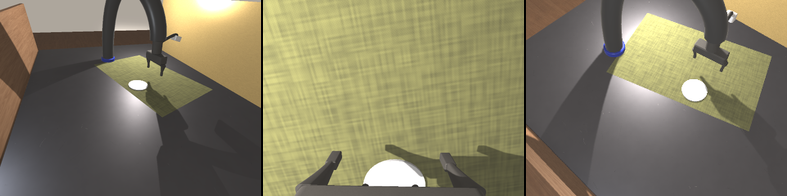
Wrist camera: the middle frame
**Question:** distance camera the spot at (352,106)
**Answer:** around 8.0 inches

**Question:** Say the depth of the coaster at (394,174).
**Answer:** around 9.0 inches

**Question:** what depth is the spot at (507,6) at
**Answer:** around 7.1 inches

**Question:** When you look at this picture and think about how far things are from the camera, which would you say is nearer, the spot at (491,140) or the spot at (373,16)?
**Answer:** the spot at (373,16)

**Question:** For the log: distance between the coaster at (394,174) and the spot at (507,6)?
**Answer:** around 10.4 inches

